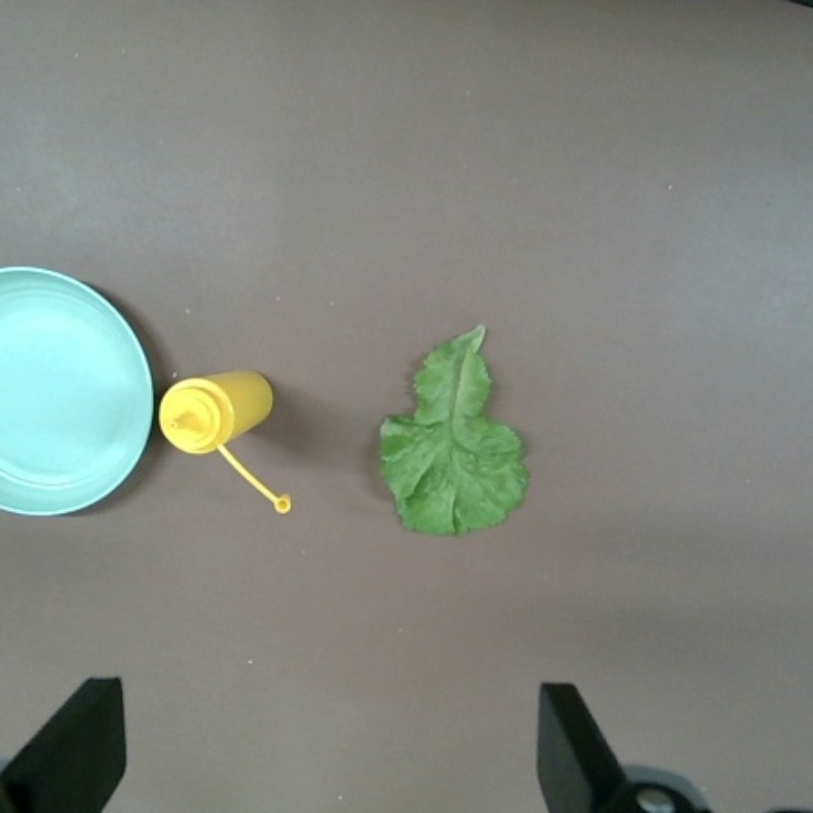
If I crop a thin strip at a time from the left side, which of the green lettuce leaf or the yellow squeeze bottle at pixel (207,411) stays in the picture longer?
A. the green lettuce leaf
B. the yellow squeeze bottle
A. the green lettuce leaf
Which way does the yellow squeeze bottle at pixel (207,411) slide in the picture if it's pulled toward the green lettuce leaf, left or right?
A. left
B. right
B. right
